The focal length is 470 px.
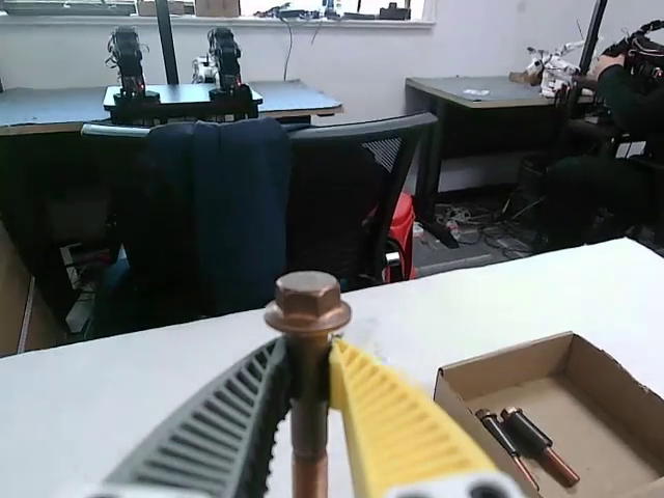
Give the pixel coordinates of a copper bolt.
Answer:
(308,379)

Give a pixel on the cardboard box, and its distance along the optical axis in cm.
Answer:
(591, 365), 44.6 cm

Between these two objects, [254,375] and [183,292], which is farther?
[183,292]

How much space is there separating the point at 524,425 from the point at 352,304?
247mm

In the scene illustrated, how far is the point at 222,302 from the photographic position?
604mm

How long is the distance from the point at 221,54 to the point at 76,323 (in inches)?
44.36

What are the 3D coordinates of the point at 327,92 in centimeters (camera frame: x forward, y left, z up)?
(222.0, 2.9, 75.1)

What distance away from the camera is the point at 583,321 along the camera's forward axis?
55.6 centimetres

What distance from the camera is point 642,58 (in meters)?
1.692

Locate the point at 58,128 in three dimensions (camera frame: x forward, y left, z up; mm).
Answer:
(1395, 816, 366)

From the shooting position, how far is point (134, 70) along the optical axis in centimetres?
109.2

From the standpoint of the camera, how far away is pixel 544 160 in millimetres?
2523

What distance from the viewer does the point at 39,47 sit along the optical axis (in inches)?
69.00

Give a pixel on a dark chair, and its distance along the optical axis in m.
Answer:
(330, 197), 0.731 m

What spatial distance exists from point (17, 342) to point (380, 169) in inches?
45.27

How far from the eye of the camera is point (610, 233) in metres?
1.740

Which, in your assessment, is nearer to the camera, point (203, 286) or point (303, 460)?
point (303, 460)

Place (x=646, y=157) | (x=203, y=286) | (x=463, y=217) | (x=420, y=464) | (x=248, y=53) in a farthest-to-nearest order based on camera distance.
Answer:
(x=463, y=217), (x=248, y=53), (x=646, y=157), (x=203, y=286), (x=420, y=464)

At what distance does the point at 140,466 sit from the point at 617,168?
190.4 centimetres

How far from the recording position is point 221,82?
1.192 m
